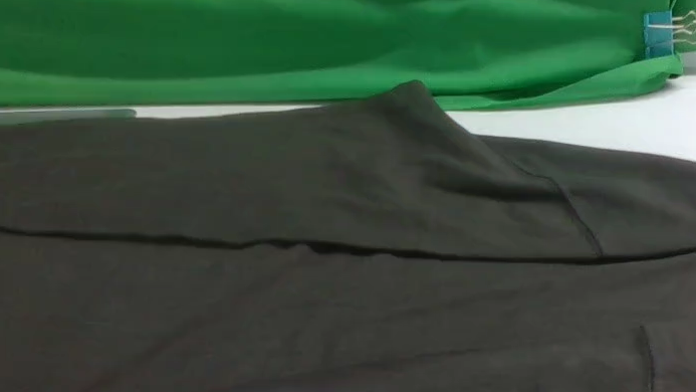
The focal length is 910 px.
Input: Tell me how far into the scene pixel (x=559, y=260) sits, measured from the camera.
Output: From where the picture was taken, pixel (x=559, y=260) is about 0.461 m away.
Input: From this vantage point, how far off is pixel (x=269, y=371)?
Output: Pixel (x=269, y=371) lies at roughly 0.413 m from the camera.
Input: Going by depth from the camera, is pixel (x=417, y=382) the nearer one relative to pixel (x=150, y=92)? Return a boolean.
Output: true
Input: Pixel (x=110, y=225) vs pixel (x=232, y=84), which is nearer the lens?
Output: In the comparison between pixel (x=110, y=225) and pixel (x=232, y=84), the closer to the camera is pixel (x=110, y=225).
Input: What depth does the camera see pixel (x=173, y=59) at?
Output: The camera is separated from pixel (x=173, y=59) by 0.701 m.
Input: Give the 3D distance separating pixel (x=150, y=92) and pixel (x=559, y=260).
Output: The estimated distance from pixel (x=559, y=260) to pixel (x=150, y=92) is 0.373 m.
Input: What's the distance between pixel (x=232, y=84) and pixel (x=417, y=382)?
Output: The estimated distance from pixel (x=417, y=382) to pixel (x=232, y=84) is 0.366 m.
